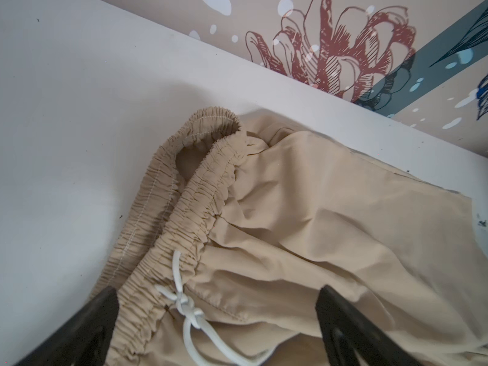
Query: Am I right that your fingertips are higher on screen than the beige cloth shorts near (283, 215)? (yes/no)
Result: no
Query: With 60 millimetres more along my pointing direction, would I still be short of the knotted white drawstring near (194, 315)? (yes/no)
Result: no
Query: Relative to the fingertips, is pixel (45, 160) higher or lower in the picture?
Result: higher
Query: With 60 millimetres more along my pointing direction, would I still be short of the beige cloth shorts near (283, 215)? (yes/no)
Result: yes
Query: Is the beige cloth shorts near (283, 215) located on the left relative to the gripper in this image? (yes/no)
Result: no
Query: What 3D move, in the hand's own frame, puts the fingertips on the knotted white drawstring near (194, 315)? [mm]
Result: left 15 millimetres, down 64 millimetres and forward 31 millimetres
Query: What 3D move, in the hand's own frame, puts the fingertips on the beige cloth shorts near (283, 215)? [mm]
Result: right 76 millimetres, down 47 millimetres and forward 122 millimetres
